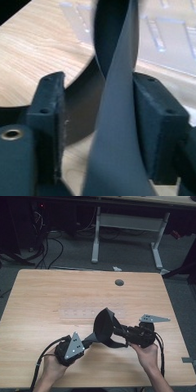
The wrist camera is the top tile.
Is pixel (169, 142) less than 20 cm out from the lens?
yes
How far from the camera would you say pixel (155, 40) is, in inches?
About 10.1 in from the camera.
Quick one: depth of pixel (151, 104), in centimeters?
8.5 cm.
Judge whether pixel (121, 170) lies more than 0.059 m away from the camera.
yes
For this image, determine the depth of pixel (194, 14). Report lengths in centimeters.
Close to 28.9 cm.
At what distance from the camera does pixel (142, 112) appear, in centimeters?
It's about 9.2 cm away.
